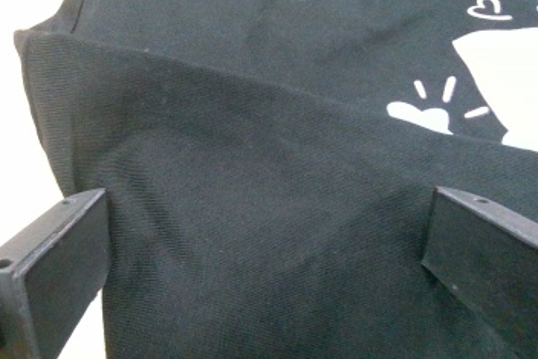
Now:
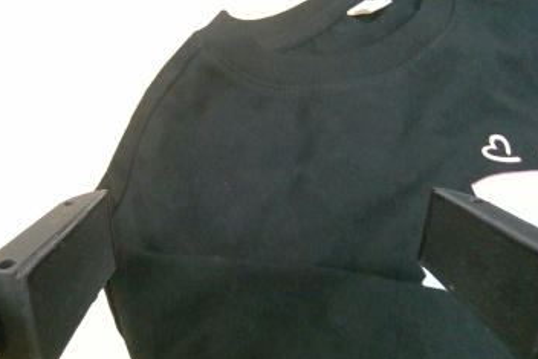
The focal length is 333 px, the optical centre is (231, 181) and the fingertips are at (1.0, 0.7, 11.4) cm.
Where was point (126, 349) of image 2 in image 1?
[49, 166]
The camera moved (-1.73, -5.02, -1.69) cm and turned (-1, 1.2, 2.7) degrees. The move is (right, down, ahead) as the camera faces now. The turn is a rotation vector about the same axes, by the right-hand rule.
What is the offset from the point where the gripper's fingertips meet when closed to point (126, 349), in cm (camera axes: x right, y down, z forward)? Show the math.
In image 1: (49, 166)
Lens distortion: small
Corrected for the turn = (49, 166) rotated by (1, -1.2, -2.7) degrees = (39, 169)
Disparity in y = 169 − 349 = -180 px
Pixels from centre = 169 − 181 = -12 px
Depth = (focal length × move down − pixels from centre × move ahead) ÷ disparity = (333 × (-5.02) − (-12) × (-1.69)) ÷ (-180) = (-1671.66 − 20.28) ÷ (-180) = -1691.94 ÷ (-180) = 9.4 cm
Right of the camera = (x − centre x) × depth ÷ focal length = (126 − 231) × 9.4 ÷ 333 = -3.0 cm
Down from the camera = (y − centre y) × depth ÷ focal length = (349 − 181) × 9.4 ÷ 333 = 4.7 cm
From the fingertips = (right, down, depth) − fingertips = (-3.0, 4.7, 9.4) − (1.0, 0.7, 11.4) = (-4.0, 4.0, -2.0) cm
Between the fingers? no
